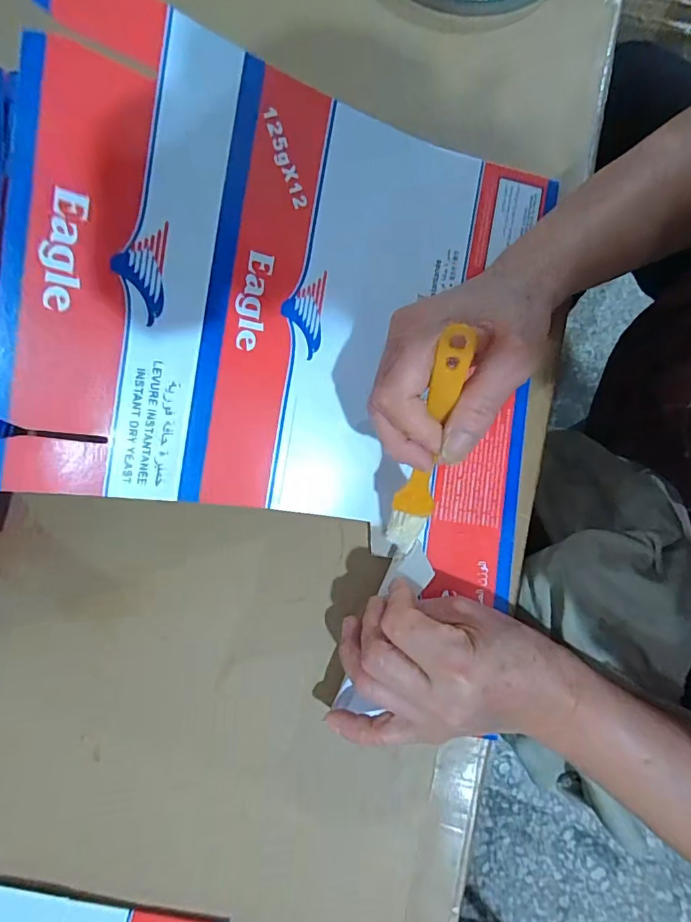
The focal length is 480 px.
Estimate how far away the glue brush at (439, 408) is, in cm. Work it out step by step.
Edge pixels: (463, 324), (399, 552)
Physical span across the line of sight: about 11.9 cm
Apparent span = sqrt((463 - 399)^2 + (552 - 324)^2) = 237 px
Depth = focal length * physical span / apparent span = 480 * 11.9 / 237 = 24.1 cm
